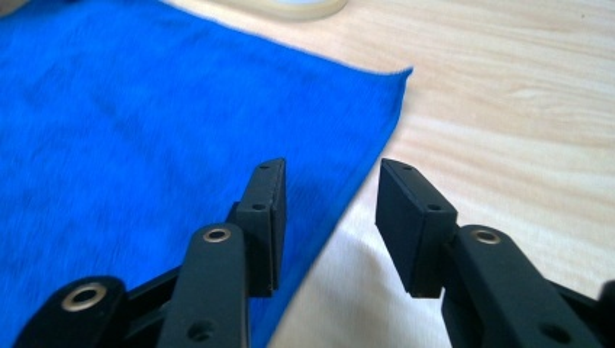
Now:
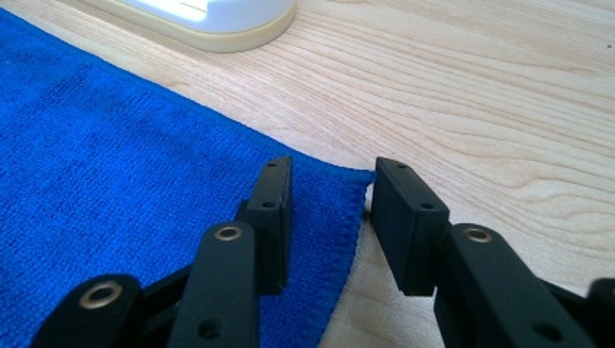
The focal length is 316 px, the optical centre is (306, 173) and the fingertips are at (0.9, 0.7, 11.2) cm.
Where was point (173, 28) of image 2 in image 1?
[263, 5]
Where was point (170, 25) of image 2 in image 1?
[261, 3]
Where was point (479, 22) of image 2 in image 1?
[483, 3]
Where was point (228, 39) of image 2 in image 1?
[304, 10]
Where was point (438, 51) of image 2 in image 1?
[453, 19]
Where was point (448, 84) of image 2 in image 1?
[460, 38]
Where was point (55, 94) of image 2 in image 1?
[190, 42]
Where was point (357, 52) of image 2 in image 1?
[393, 21]
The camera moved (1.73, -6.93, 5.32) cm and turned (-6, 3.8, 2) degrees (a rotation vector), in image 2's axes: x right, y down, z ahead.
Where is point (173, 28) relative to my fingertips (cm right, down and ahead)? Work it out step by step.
In image 1: (263, 5)
Lens distortion: small
With the camera's turn undone = (263, 5) rotated by (6, -3.8, -2) degrees = (231, -40)
Shift in y = -40 - 28 = -68 px
Pixels from centre = -40 - 173 = -213 px
Depth = (focal length × move down - pixels from centre × move ahead) / shift = (316 × (-6.93) - (-213) × 5.32) / (-68) = (-2189.88 - (-1133.16)) / (-68) = -1056.72 / (-68) = 15.5 cm
Right of the camera = (x - centre x) × depth / focal length = (173 - 306) × 15.5 / 316 = -6.5 cm
Down from the camera = (y - centre y) × depth / focal length = (28 - 173) × 15.5 / 316 = -7.1 cm
Offset = (right, down, depth) - fingertips = (-6.5, -7.1, 15.5) - (0.9, 0.7, 11.2) = (-7.4, -7.8, 4.3) cm
Would closing now pinch that exact spot? no
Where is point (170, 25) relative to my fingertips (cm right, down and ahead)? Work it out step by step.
In image 1: (261, 3)
Lens distortion: small
With the camera's turn undone = (261, 3) rotated by (6, -3.8, -2) degrees = (229, -43)
Shift in y = -43 - 25 = -68 px
Pixels from centre = -43 - 173 = -216 px
Depth = (focal length × move down - pixels from centre × move ahead) / shift = (316 × (-6.93) - (-216) × 5.32) / (-68) = (-2189.88 - (-1149.12)) / (-68) = -1040.76 / (-68) = 15.3 cm
Right of the camera ≈ -6.7 cm
Down from the camera ≈ -7.3 cm
Offset = (right, down, depth) - fingertips = (-6.7, -7.3, 15.3) - (0.9, 0.7, 11.2) = (-7.6, -8.0, 4.1) cm
Would closing now pinch that exact spot? no
